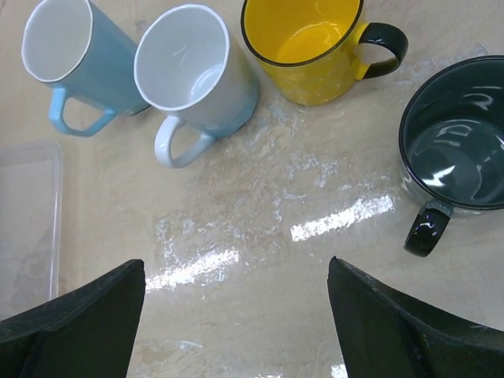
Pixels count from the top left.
**To move the view from the light blue mug over to the dark handle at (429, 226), should the camera pan right or left?**
Right

**Wedging a spacer between the light blue mug and the dark handle, should it be placed just left or right of the dark handle in the image?**
Left

**Once the picture is rotated 180 degrees, which would have the smaller top-origin y pixel value, the dark handle or the light blue mug?**
The dark handle

**To focus on the light blue mug instead of the dark handle, should a photographer set the lens nearer or farther?**
Farther

**Does the dark handle fall short of being as close to the camera as the light blue mug?**
No

